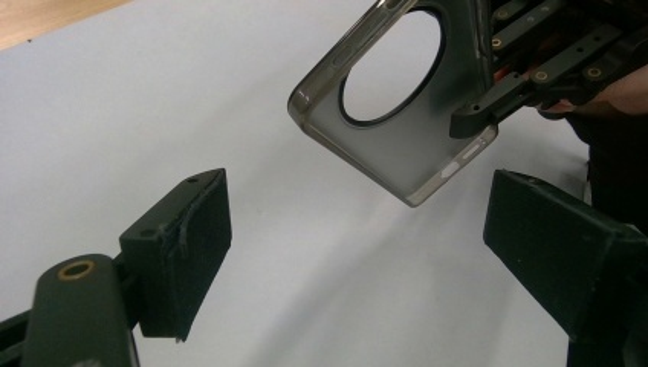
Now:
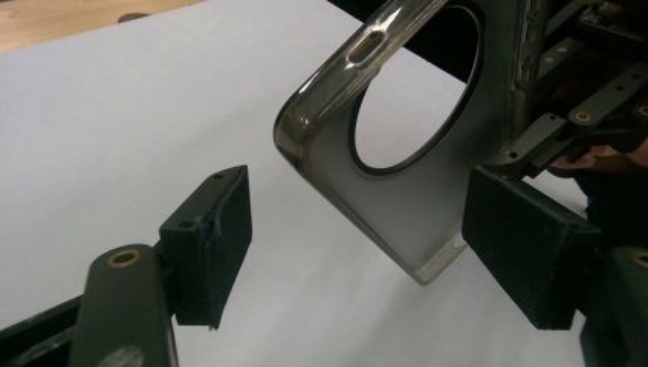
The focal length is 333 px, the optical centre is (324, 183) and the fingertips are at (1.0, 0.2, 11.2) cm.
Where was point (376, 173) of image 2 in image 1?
[365, 124]
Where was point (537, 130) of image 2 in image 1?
[500, 87]
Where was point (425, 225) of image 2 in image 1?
[415, 160]
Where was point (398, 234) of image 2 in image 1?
[389, 169]
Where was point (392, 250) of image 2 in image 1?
[384, 183]
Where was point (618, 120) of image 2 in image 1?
[573, 78]
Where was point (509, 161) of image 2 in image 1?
[472, 112]
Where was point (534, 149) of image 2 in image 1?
[493, 103]
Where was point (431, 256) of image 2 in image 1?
[422, 184]
